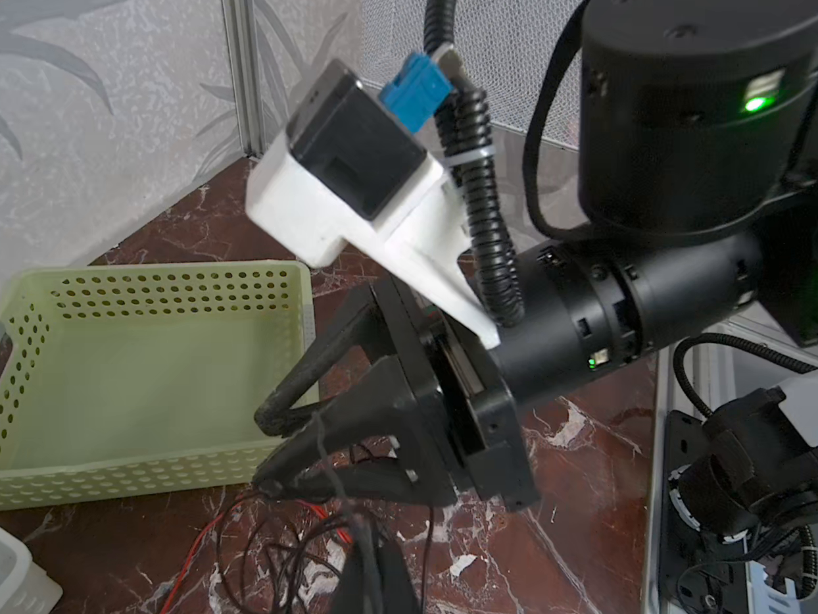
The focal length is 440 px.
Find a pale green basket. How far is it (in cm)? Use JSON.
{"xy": [153, 353], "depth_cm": 49.4}
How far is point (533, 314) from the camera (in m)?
0.160
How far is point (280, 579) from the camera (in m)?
0.364
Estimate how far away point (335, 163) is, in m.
0.120
